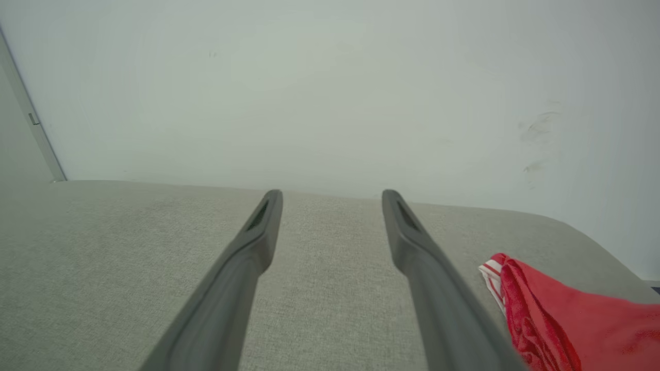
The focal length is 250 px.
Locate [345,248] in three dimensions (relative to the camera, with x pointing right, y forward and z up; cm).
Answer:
(2.3, 32.0, -8.4)

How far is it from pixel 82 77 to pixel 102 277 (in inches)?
28.12

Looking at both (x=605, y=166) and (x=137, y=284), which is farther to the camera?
(x=605, y=166)

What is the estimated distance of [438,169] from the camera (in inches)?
23.77

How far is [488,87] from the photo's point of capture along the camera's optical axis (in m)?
0.517

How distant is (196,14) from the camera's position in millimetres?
558

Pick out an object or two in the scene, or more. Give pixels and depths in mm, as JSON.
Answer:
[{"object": "garment", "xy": [572, 320], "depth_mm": 201}]

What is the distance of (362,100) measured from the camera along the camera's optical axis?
0.571 m

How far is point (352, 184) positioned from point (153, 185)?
1.488 ft

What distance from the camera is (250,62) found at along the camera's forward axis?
57.9 cm

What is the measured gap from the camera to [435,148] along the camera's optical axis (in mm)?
585

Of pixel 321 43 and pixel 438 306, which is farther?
pixel 321 43

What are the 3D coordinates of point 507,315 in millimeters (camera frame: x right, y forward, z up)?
(162, 220, -121)

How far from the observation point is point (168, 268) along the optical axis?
284 millimetres

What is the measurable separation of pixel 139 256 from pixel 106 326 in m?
0.097

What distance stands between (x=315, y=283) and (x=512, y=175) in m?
0.557

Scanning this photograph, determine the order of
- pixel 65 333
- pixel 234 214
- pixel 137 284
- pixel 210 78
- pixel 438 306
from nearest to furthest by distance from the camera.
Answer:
pixel 438 306 → pixel 65 333 → pixel 137 284 → pixel 234 214 → pixel 210 78

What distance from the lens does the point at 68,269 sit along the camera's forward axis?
279 mm
